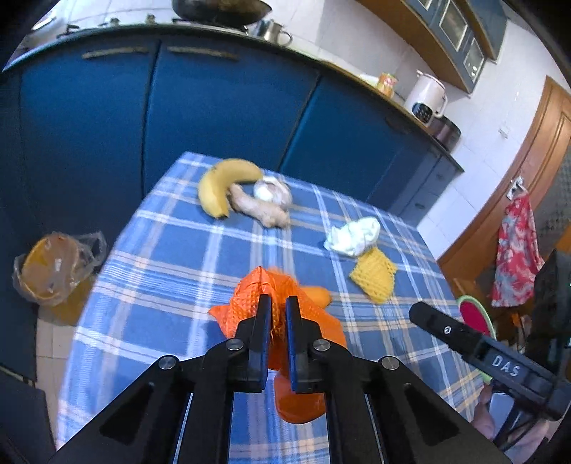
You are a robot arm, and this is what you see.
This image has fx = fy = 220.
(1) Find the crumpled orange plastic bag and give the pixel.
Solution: (x=250, y=303)
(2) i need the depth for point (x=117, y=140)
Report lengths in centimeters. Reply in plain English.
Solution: Roughly 35 centimeters from the viewpoint.
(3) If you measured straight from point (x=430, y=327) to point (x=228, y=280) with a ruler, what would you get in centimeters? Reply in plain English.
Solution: Looks like 18 centimeters.
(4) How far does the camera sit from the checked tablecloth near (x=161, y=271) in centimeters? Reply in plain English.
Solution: Depth: 18 centimeters.
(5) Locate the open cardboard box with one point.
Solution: No open cardboard box in view, so I can't say.
